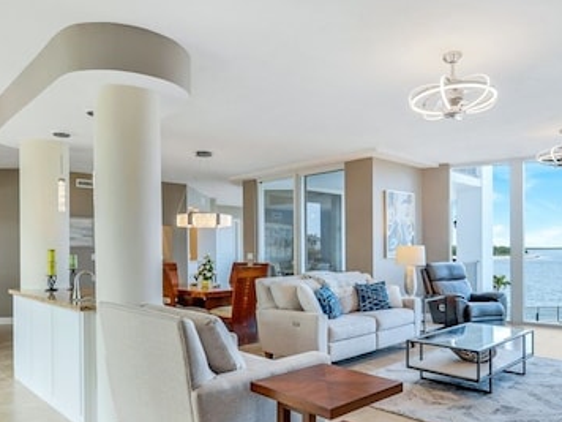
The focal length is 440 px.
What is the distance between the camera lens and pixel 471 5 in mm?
2695

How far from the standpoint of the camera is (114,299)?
117 inches

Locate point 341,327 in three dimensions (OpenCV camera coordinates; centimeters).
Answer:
(64, 122, 438)

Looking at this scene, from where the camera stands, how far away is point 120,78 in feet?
9.98

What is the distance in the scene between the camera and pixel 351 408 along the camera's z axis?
1.78 meters

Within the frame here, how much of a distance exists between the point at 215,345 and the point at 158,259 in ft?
3.54

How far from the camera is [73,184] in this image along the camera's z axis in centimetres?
812

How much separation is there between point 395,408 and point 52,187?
399 centimetres

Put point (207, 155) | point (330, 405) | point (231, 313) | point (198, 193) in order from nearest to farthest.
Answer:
point (330, 405)
point (231, 313)
point (207, 155)
point (198, 193)

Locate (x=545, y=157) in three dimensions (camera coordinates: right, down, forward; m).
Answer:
(3.10, -0.61, 5.05)

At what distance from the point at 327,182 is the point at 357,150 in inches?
50.3

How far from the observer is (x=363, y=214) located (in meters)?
6.83

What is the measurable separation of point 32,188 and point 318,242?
4552mm

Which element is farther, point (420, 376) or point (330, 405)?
point (420, 376)

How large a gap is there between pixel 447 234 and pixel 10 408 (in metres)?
6.57

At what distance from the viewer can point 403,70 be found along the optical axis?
3668 mm

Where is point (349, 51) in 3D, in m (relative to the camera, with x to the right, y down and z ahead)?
(0.51, -1.15, 3.33)

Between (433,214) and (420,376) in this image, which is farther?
(433,214)

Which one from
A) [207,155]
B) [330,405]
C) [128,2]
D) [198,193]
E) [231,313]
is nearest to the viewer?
[330,405]

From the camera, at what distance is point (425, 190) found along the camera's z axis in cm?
777

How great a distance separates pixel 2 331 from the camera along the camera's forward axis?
275 inches

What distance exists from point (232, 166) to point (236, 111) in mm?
3184

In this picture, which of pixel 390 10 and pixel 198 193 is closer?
pixel 390 10
